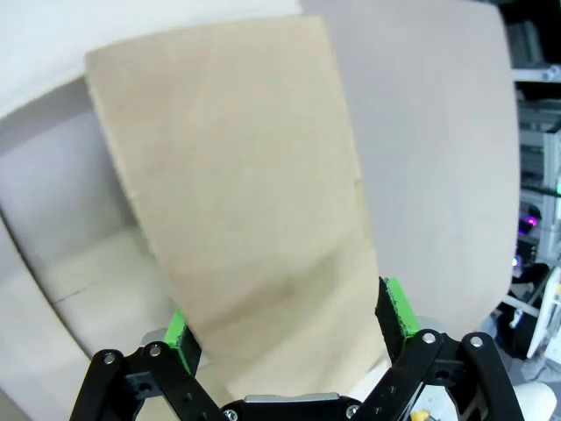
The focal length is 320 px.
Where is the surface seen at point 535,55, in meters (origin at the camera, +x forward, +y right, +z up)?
(1.449, 1.713, 1.087)

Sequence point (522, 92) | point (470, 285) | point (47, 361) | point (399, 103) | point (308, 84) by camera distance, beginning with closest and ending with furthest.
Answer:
point (308, 84), point (47, 361), point (399, 103), point (470, 285), point (522, 92)

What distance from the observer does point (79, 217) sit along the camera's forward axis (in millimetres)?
204

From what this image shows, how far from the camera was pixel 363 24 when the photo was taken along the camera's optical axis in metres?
0.267

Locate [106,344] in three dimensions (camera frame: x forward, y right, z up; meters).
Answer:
(0.232, -0.150, -0.110)

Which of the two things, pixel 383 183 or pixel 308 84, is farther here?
pixel 383 183

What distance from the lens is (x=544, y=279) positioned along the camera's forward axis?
131.6cm

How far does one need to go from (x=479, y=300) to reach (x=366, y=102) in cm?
44.5

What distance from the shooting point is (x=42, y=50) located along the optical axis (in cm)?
16.1

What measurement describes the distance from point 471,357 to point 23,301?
0.290 metres

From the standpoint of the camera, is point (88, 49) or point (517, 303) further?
point (517, 303)

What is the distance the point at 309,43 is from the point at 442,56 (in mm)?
289

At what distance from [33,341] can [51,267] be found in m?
0.075

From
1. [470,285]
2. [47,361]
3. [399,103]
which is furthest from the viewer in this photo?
[470,285]

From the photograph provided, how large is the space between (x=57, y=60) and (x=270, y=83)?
17.3 centimetres

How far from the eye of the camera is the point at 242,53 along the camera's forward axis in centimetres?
11.3

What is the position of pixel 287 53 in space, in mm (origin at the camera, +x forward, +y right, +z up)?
(127, 3, 71)

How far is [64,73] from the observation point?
174 mm

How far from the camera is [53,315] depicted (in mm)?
205

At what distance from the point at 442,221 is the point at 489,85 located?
0.744 feet

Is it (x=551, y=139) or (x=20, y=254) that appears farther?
(x=551, y=139)

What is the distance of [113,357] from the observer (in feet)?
0.296

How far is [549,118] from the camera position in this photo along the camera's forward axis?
1.312m
